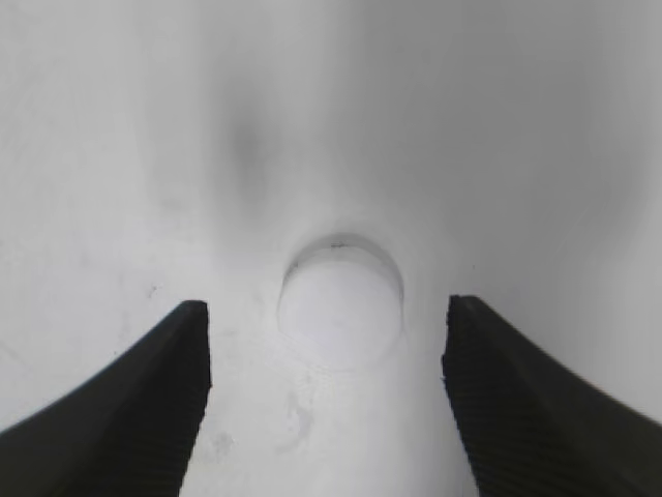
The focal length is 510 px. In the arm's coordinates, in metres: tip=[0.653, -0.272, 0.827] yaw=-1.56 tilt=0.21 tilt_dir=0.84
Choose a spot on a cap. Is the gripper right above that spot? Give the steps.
Cap: pixel (340, 300)
Going straight down, the gripper lands at: (343, 282)
Error right in the picture ≈ -0.001 m
Error up in the picture ≈ -0.007 m
Picture right, in the arm's axes = (cos(yaw), sin(yaw)) = (cos(-1.56), sin(-1.56)) = (0.011, -1.000)
Picture up, in the arm's axes = (-sin(yaw), cos(yaw)) = (1.000, 0.011)
Move = error right * picture right + error up * picture up = -0.001 * (0.011, -1.000) + (-0.007) * (1.000, 0.011) = (-0.007, 0.001) m
New position = tip + move = (0.653, -0.272) + (-0.007, 0.001) = (0.646, -0.271) m
Length of the move = sqrt((-0.007)^2 + 0.001^2) = 0.007 m
Lined up (within 0.02 m)? 0.007 < 0.02, so yes
